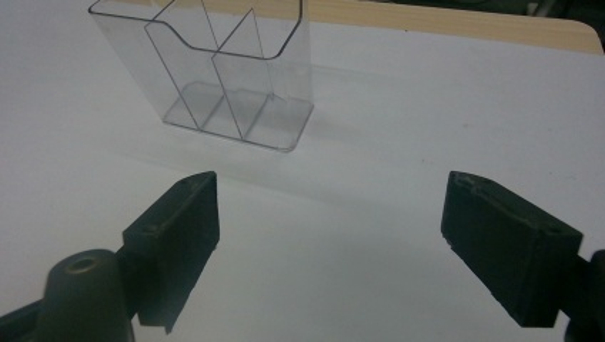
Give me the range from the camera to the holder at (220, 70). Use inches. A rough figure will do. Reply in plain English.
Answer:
The distance from the camera to the holder at (220, 70) is 8 in.
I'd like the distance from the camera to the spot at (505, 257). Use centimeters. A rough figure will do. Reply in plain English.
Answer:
In this image, the depth of the spot at (505, 257) is roughly 7 cm.
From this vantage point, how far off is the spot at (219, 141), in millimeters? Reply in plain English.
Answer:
Seen from the camera, the spot at (219, 141) lies at a depth of 259 mm.
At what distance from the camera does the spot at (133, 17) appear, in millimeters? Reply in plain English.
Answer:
The depth of the spot at (133, 17) is 186 mm.
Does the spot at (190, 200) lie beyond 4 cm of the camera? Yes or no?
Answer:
Yes.
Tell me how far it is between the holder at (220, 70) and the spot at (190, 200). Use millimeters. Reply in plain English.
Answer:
As the crow flies, the holder at (220, 70) to the spot at (190, 200) is 141 mm.
